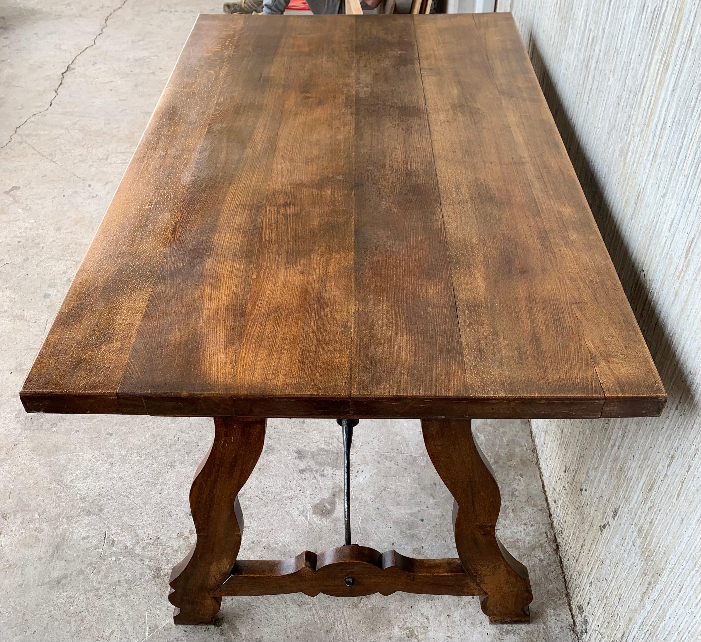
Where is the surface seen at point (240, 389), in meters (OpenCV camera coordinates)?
(-0.15, 0.09, 0.89)

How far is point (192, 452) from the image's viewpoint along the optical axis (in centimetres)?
178

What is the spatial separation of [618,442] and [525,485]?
1.72ft

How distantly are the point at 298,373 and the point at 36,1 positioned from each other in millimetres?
4896

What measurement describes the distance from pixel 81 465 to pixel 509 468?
3.65ft

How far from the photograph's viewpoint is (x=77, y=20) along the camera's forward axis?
14.4ft

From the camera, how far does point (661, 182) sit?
41.3 inches

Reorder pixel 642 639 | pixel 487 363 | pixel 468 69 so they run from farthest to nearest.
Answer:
pixel 468 69, pixel 642 639, pixel 487 363

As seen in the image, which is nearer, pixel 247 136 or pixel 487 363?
pixel 487 363

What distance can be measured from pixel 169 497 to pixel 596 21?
1449 millimetres

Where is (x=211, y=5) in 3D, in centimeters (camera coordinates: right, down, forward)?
(-96, -219, 465)

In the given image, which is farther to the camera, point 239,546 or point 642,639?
point 239,546

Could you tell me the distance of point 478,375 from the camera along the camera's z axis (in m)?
0.90

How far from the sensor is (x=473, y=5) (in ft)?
9.52

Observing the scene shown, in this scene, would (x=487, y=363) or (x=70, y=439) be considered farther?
(x=70, y=439)

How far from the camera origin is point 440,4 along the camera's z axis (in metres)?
3.55

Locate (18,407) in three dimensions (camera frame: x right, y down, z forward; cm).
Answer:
(-95, 25, 191)

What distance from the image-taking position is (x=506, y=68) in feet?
5.53

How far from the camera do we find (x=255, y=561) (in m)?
1.36

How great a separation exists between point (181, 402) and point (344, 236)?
0.42m

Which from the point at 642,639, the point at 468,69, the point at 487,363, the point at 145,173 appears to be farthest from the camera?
the point at 468,69

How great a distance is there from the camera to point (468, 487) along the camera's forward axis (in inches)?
46.1

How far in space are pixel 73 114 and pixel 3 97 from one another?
1.48 feet
